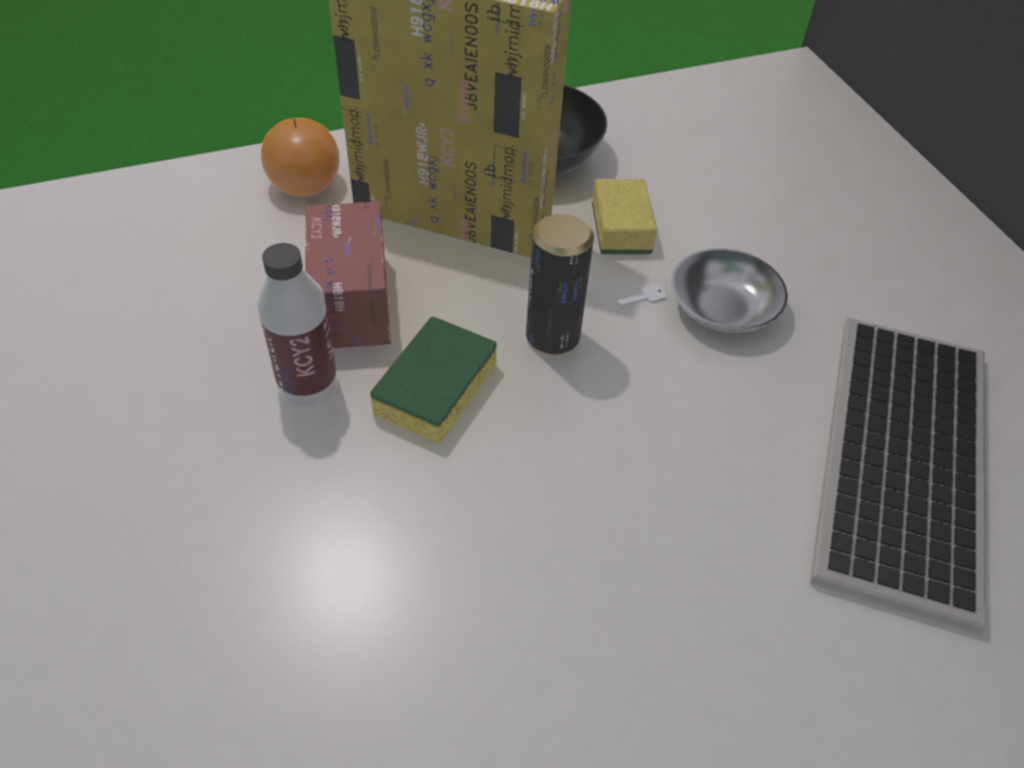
(1) Is it the case that the key at <647, 294> is closer to the camera than the keyboard at <906, 477>?
Solution: No.
(2) in the picture how much farther away point <303, 149> is than the can at <558, 283>
Answer in centimetres. Just the number.
Solution: 15.6
(3) Which of point <249, 744> and the sponge at <623, 216> is at the front, depth-wise?
Solution: point <249, 744>
(4) depth from camera for point <938, 502>
Answer in centimetres. Just the number.
Solution: 76.5
(5) how far apart the can at <558, 283> and the sponge at <623, 216>
Answer in centimetres. Just the number.
Solution: 19.6
(6) camera to point <315, 247> distance pls
Answer in centimetres. Just the number.
Solution: 84.9
